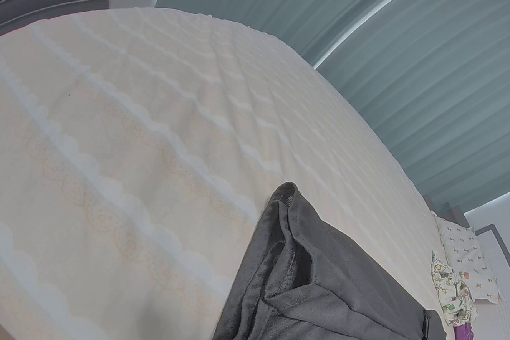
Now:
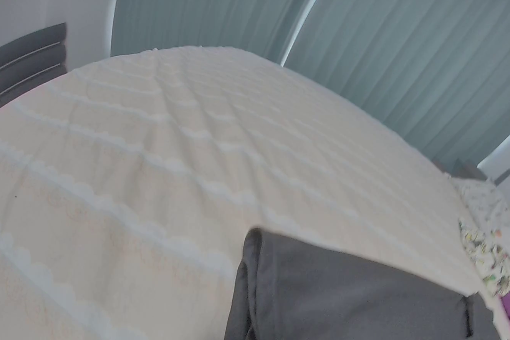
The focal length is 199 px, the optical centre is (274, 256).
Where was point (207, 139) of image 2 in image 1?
[248, 111]
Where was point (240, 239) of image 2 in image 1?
[265, 195]
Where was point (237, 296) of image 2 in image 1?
[256, 233]
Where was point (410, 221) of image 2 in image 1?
[391, 234]
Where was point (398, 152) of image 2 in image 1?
[396, 178]
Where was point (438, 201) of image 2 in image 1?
[419, 230]
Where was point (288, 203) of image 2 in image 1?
[303, 183]
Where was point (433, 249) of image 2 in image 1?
[405, 263]
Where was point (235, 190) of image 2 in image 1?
[265, 158]
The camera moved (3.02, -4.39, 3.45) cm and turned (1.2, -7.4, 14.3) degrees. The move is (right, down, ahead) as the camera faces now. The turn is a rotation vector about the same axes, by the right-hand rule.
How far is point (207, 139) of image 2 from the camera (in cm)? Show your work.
Match in image 1: (248, 111)
Lens distortion: too large to triangulate
Depth ≈ 22.4 cm
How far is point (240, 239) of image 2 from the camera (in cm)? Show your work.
Match in image 1: (265, 195)
Lens distortion: small
Corrected for the turn = (265, 195) rotated by (-1.2, 7.4, -14.3) degrees = (276, 201)
Disparity in y = 201 − 239 = -38 px
Pixels from centre = 201 − 256 = -55 px
Depth = (focal length × move down − pixels from centre × move ahead) / disparity = (199 × (-4.39) − (-55) × 3.45) / (-38) = (-873.61 − (-189.75)) / (-38) = -683.86 / (-38) = 18.0 cm
